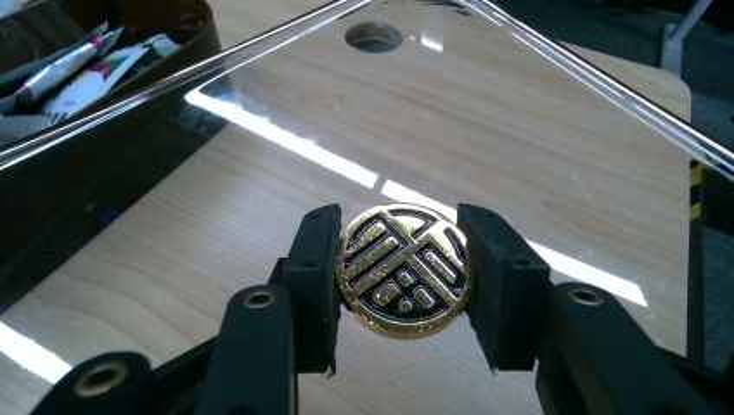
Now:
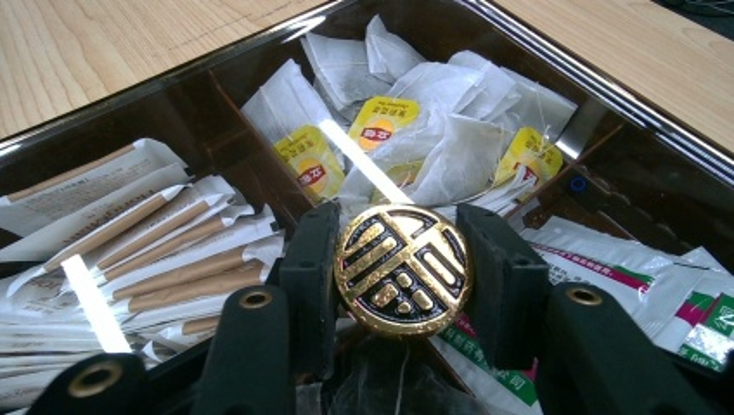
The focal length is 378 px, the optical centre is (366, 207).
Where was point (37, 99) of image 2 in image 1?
out of view
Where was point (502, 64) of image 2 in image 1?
out of view
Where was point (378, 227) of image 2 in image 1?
moved
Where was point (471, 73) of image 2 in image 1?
out of view
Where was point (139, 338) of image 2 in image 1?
out of view
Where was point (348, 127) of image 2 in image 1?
out of view
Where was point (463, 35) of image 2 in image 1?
out of view
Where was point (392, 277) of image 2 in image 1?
moved
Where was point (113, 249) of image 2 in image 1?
out of view
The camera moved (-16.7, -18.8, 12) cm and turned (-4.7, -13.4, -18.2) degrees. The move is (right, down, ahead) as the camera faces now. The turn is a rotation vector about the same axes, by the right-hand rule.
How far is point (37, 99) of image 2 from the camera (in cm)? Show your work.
Match in image 1: out of view, so can't triangulate
Depth ≈ 22.7 cm
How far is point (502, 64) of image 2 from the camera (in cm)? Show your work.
Match in image 1: out of view, so can't triangulate
Depth ≈ 18.2 cm
